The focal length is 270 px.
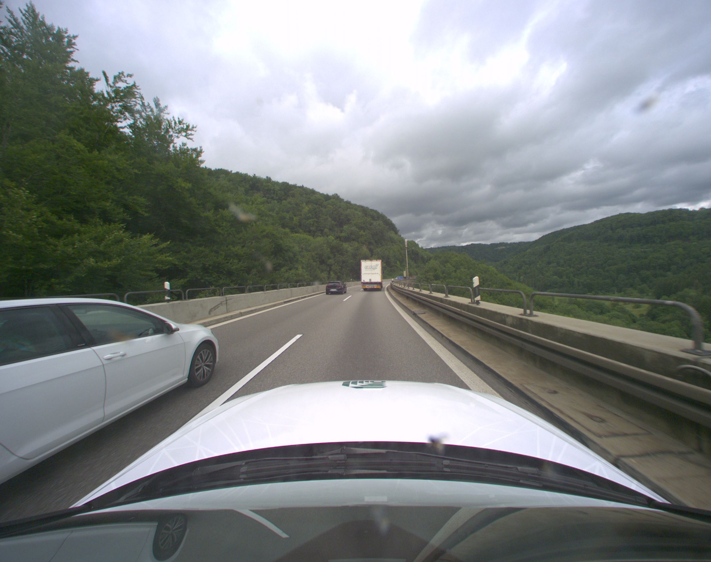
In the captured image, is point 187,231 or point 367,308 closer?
point 367,308

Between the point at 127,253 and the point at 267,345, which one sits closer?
the point at 267,345

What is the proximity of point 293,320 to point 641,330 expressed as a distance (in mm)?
9272

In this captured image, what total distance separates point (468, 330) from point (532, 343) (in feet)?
9.23

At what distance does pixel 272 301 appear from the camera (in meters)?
17.1

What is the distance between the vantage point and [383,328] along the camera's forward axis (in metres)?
8.23

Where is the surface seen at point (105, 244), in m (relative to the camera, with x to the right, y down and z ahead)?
(-8.47, -1.14, 8.83)

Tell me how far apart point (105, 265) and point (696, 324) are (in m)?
12.5

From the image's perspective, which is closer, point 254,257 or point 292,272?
point 254,257

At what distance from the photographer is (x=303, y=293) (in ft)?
80.8

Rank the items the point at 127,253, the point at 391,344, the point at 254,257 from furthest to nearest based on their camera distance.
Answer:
the point at 254,257
the point at 127,253
the point at 391,344

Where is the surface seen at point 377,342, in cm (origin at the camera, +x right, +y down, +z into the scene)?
(41, 152, 647)

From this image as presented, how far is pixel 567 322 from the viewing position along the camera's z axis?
361 centimetres

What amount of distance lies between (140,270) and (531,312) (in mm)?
14476

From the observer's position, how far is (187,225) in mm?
18960

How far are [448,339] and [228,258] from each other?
636 inches

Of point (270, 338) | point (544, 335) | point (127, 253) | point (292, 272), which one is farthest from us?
point (292, 272)

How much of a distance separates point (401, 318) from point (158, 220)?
1727 centimetres

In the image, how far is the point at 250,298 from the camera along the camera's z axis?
559 inches

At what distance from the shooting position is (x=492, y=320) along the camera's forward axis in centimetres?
499

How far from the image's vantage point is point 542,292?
13.2ft

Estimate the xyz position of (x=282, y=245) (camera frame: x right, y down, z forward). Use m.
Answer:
(-8.42, -3.63, 28.57)

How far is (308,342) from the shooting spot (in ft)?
21.5
